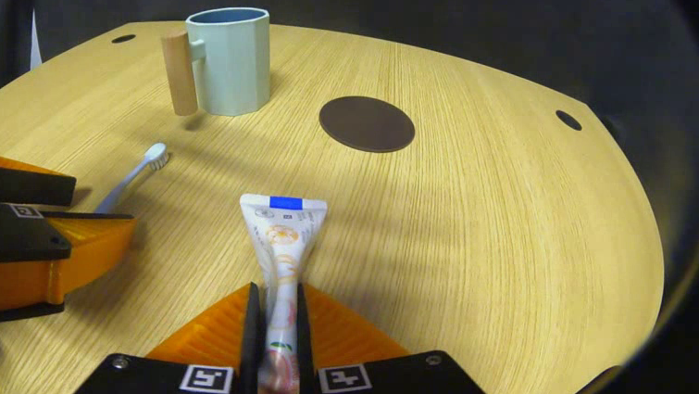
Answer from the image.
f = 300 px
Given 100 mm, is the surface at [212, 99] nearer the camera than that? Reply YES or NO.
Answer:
NO
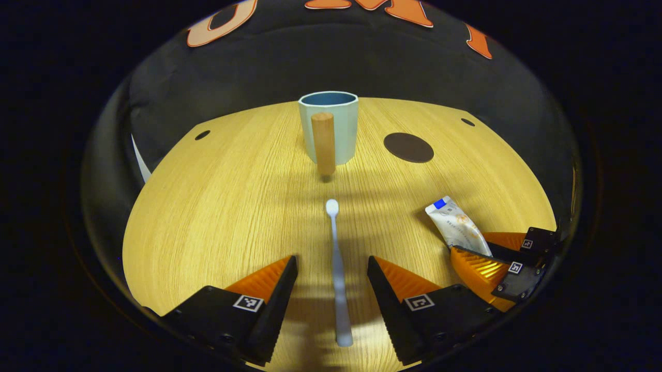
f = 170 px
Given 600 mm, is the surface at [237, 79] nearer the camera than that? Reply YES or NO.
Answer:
YES
